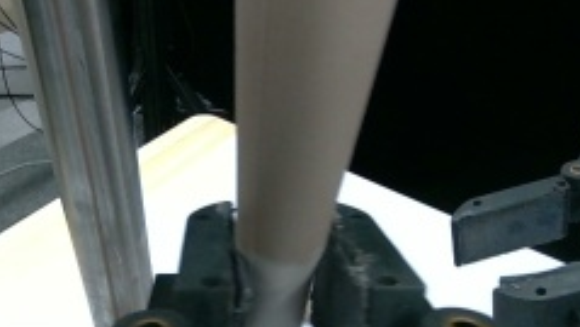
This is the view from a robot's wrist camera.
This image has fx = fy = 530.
> What's the depth of the point at 360,202 in this frame? No need to be exact.
About 0.52 m.
> what is distance of the point at 292,107 to the camera
No need to be exact.
About 0.07 m.
> Need depth of the point at 217,64 from the camera. No need to be exact.
About 1.53 m.
> Report the depth value at the point at 6,194. No need to be exact.
About 1.50 m.
> What's the distance to the point at 302,105 from the camera position? No need to be exact.
About 0.07 m.
> Which one is more in the foreground, the point at 18,243 or the point at 425,56?
The point at 18,243.
> What is the distance between the point at 6,194 and the point at 425,56, measured point to point? No need to be exact.
About 1.23 m.
